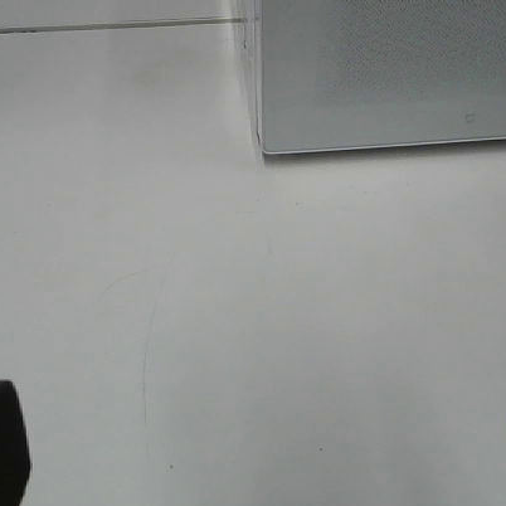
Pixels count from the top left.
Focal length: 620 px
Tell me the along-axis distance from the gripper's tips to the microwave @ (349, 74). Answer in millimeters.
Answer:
Approx. 405mm.
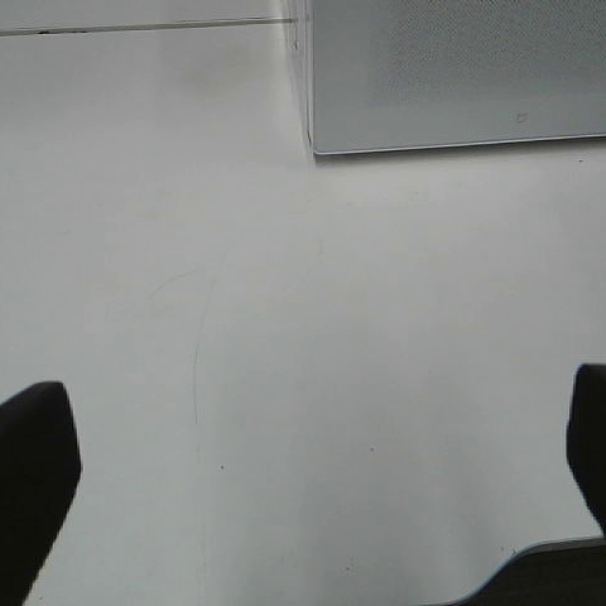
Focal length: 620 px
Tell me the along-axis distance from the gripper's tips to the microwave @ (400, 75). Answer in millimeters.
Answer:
Approx. 405mm.
